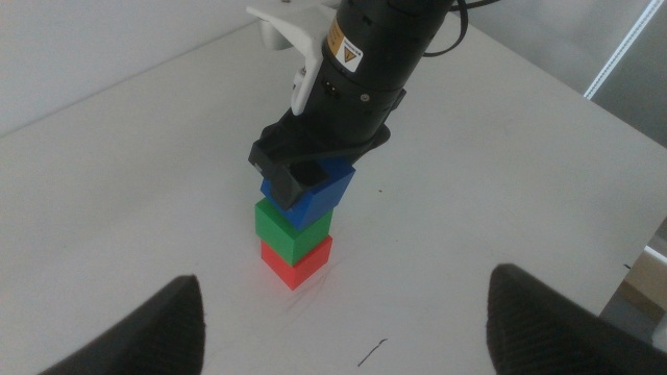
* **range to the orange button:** not in view
* **distance from camera to the point at (162, 57):** 0.64 m
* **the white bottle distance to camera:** no white bottle in view
* **the red cube range from camera:** 0.47 m
* **line length the point at (21, 283) to the point at (603, 52):** 0.89 m
